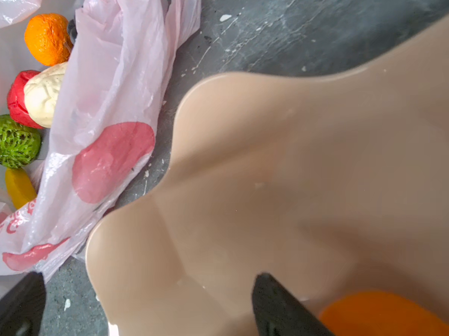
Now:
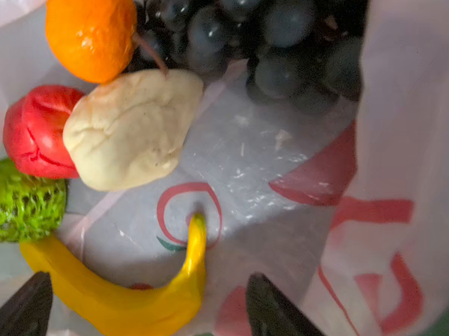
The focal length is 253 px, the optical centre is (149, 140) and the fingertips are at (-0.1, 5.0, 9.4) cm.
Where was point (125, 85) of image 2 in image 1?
[56, 66]
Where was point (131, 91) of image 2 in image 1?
[56, 68]
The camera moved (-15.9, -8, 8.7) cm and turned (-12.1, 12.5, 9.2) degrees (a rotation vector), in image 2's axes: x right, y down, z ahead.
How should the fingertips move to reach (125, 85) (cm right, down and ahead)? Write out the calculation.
In image 1: (56, 66)
Lens distortion: small
Without the rotation = (56, 66) rotated by (12.1, -12.5, -9.2) degrees = (-45, 14)
Disparity in x = -45 - 125 = -170 px
Pixels from centre = -45 - 149 = -194 px
Depth = (focal length · move right - pixels from centre · move ahead) / disparity = (253 · (-15.9) - (-194) · 8.7) / (-170) = (-4022.7 - (-1687.8)) / (-170) = -2334.9 / (-170) = 13.7 cm
Right of the camera ≈ -1.3 cm
Down from the camera ≈ -2.8 cm
From the fingertips = (right, down, depth) - fingertips = (-1.3, -2.8, 13.7) - (-0.1, 5.0, 9.4) = (-1.2, -7.8, 4.3) cm
Is that point where the fingertips would close? no
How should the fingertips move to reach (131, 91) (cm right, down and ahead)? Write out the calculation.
In image 1: (56, 68)
Lens distortion: small
Without the rotation = (56, 68) rotated by (12.1, -12.5, -9.2) degrees = (-44, 17)
Disparity in x = -44 - 131 = -175 px
Pixels from centre = -44 - 149 = -193 px
Depth = (focal length · move right - pixels from centre · move ahead) / disparity = (253 · (-15.9) - (-193) · 8.7) / (-175) = (-4022.7 - (-1679.1)) / (-175) = -2343.6 / (-175) = 13.4 cm
Right of the camera ≈ -1.0 cm
Down from the camera ≈ -2.4 cm
From the fingertips = (right, down, depth) - fingertips = (-1.0, -2.4, 13.4) - (-0.1, 5.0, 9.4) = (-0.9, -7.4, 4.0) cm
Is that point where the fingertips would close? no
